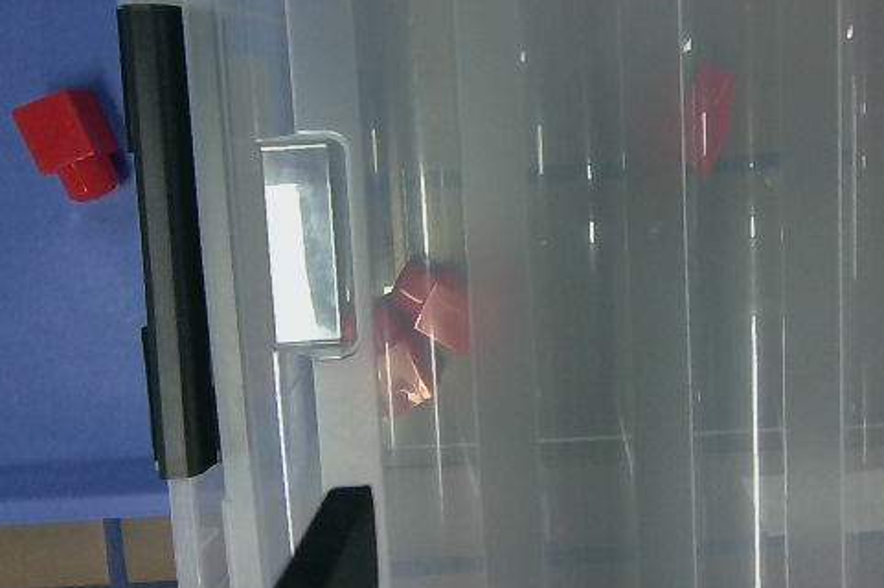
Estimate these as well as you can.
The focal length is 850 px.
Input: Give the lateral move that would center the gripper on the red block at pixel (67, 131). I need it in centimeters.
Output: 27.6 centimeters to the left.
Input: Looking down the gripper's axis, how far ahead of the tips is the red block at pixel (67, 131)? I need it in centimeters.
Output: 29.4 centimeters.
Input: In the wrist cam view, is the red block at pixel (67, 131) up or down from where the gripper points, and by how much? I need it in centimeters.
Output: 5.8 centimeters up.
